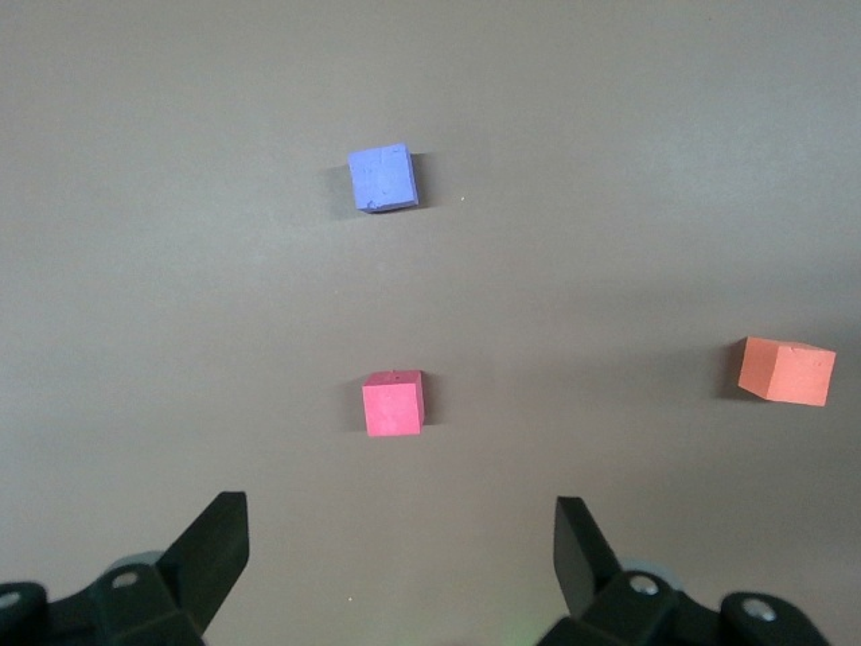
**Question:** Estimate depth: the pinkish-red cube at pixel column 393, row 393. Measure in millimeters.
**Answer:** approximately 569 millimeters

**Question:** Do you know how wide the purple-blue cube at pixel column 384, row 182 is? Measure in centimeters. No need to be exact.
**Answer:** approximately 6 centimeters

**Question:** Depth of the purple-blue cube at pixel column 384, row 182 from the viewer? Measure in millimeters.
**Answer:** approximately 537 millimeters

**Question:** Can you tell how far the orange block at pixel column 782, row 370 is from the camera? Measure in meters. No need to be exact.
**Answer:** approximately 0.55 meters

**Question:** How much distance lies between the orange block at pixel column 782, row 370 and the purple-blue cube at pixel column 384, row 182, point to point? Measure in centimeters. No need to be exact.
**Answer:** approximately 46 centimeters

